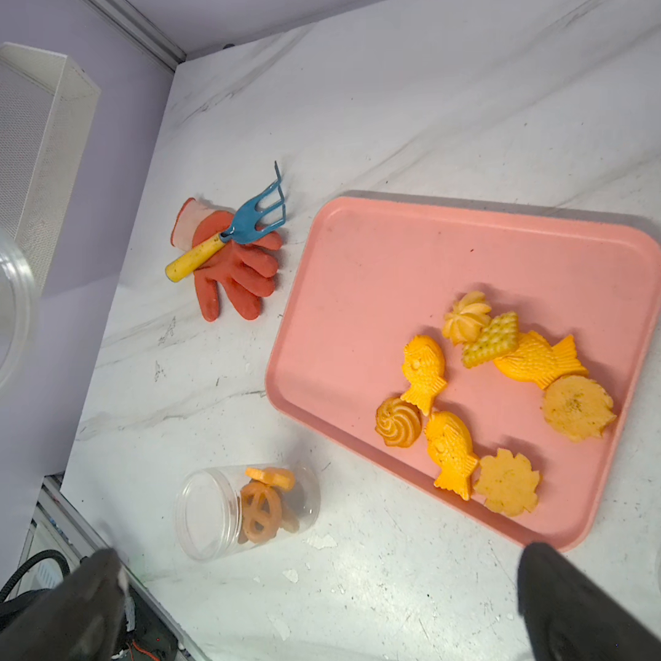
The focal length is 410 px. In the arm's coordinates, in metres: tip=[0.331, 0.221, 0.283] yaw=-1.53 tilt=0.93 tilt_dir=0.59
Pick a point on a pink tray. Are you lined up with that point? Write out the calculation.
Pink tray: pixel (391, 262)
Going straight down, the gripper lands at: (525, 500)
Error right in the picture ≈ -0.093 m
Error up in the picture ≈ 0.196 m
Picture right, in the arm's axes = (cos(yaw), sin(yaw)) = (cos(-1.53), sin(-1.53)) = (0.041, -0.999)
Picture up, in the arm's axes = (-sin(yaw), cos(yaw)) = (0.999, 0.041)
Move = error right · picture right + error up · picture up = -0.093 · (0.041, -0.999) + 0.196 · (0.999, 0.041) = (0.192, 0.101) m
Goal = tip + move = (0.331, 0.221) + (0.192, 0.101) = (0.523, 0.322) m
Length of the move = √(0.192² + 0.101²) = 0.217 m
Lined up (within 0.02 m)? 0.217 ≥ 0.02, so no
